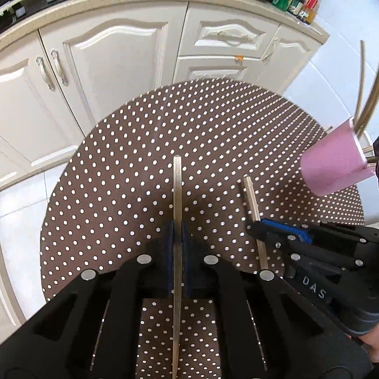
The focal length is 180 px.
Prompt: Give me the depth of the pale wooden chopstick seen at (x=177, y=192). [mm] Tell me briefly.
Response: The range from the camera to the pale wooden chopstick seen at (x=177, y=192) is 177 mm.

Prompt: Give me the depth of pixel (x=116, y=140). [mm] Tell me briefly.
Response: The range from the camera to pixel (x=116, y=140) is 185 mm.

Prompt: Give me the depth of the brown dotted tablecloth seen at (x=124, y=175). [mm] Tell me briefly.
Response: The range from the camera to the brown dotted tablecloth seen at (x=124, y=175) is 176 mm.

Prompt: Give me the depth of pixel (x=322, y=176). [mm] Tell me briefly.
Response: The range from the camera to pixel (x=322, y=176) is 195 mm.

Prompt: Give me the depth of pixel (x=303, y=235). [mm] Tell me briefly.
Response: The range from the camera to pixel (x=303, y=235) is 127 mm.

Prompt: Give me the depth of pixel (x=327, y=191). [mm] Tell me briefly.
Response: The range from the camera to pixel (x=327, y=191) is 208 mm.

